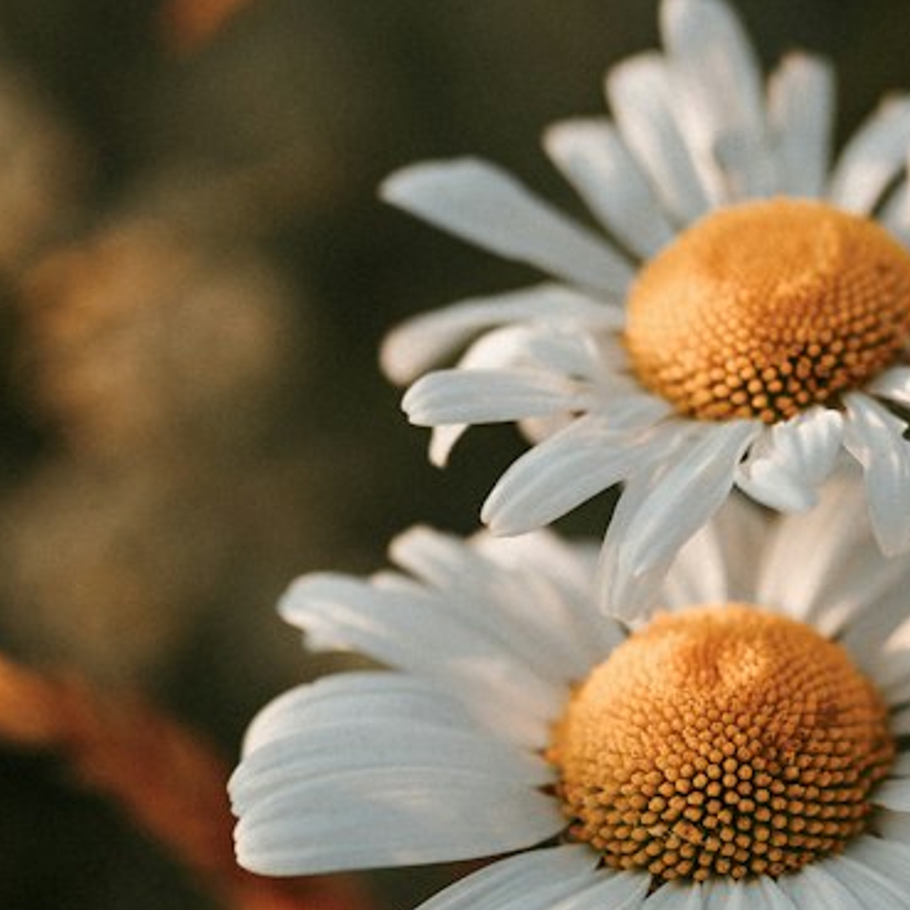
Operator: Report the depth value at the white daisy at column 699, row 815. (Unit: inches) Round it.
Robot: 7
Operator: Estimate the camera's range to the yellow disc floret at column 721, row 748. (Unit: inches) Round it.
Robot: 7
